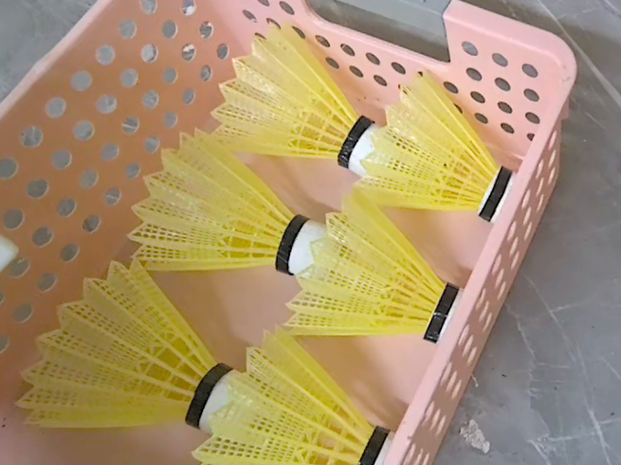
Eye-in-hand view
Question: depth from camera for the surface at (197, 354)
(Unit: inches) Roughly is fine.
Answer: Roughly 13 inches

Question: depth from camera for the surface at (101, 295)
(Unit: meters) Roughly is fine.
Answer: Roughly 0.34 meters

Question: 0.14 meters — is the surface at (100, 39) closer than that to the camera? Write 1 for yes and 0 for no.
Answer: 0

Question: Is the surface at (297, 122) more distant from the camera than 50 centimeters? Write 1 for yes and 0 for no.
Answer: 0

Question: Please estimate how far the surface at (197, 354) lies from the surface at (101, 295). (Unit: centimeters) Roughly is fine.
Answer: Roughly 5 centimeters

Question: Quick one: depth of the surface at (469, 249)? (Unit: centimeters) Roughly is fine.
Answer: Roughly 31 centimeters

